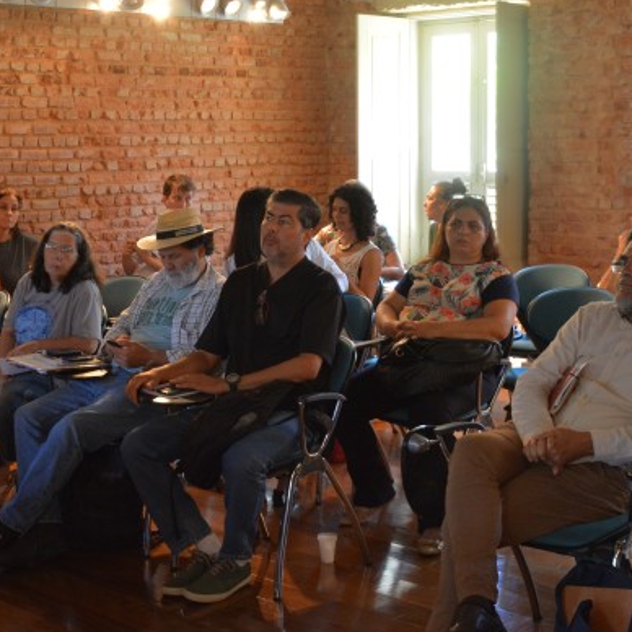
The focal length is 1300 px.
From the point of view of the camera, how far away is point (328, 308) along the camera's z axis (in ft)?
16.1

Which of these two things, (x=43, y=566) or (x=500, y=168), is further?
(x=500, y=168)

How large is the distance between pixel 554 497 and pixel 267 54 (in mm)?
7226

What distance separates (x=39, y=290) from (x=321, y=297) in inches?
65.1

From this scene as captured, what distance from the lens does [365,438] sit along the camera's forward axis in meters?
5.67

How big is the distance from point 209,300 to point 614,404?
1888mm

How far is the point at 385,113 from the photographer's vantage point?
10659 millimetres

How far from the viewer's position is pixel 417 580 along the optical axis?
5.04m

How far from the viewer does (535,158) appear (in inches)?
387

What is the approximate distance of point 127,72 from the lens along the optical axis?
9623 mm

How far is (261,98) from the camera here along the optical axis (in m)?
10.6

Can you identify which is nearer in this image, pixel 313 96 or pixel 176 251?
pixel 176 251

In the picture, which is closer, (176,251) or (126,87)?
(176,251)

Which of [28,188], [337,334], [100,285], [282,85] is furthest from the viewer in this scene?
[282,85]

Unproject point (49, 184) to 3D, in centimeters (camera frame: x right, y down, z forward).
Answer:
(-190, -93, 917)

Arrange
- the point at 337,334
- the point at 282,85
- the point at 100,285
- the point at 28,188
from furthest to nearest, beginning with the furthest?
the point at 282,85
the point at 28,188
the point at 100,285
the point at 337,334

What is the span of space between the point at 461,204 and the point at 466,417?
933 mm

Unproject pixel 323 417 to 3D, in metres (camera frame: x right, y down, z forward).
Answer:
(0.03, 0.39, 4.96)

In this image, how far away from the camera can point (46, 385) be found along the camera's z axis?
578 cm

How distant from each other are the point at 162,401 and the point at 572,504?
1.53 meters

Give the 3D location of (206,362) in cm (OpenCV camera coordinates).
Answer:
(-44, 18, 517)

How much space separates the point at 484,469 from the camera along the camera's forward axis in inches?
160

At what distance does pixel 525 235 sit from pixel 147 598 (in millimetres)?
5696
